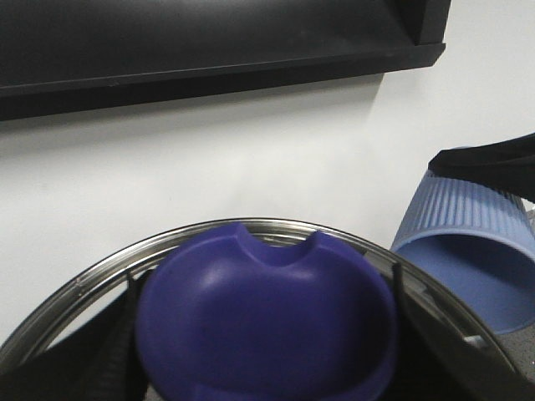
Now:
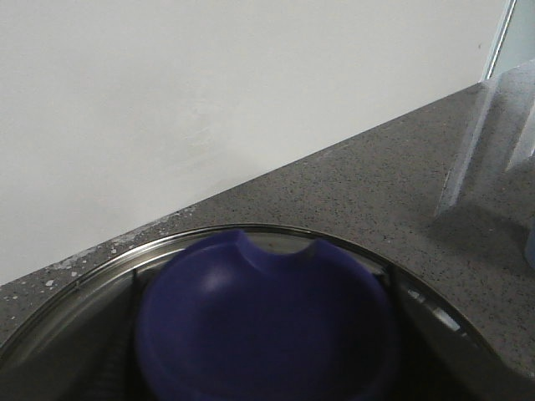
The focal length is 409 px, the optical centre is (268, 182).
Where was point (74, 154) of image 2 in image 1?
hidden
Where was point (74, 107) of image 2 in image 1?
hidden
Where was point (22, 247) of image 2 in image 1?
hidden
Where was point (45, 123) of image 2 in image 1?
hidden
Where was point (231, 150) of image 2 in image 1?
hidden
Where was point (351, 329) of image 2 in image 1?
on the gripper
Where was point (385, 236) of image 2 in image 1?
hidden
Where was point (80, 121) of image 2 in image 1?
hidden
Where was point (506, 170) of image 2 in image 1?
out of view
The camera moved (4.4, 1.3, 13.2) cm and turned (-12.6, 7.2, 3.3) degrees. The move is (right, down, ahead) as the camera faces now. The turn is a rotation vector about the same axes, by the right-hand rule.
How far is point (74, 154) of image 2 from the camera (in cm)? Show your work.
Same point in image 1: hidden, so can't triangulate
Depth ≈ 33.7 cm
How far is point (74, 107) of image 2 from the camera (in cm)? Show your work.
Same point in image 1: hidden, so can't triangulate
Depth ≈ 31.8 cm
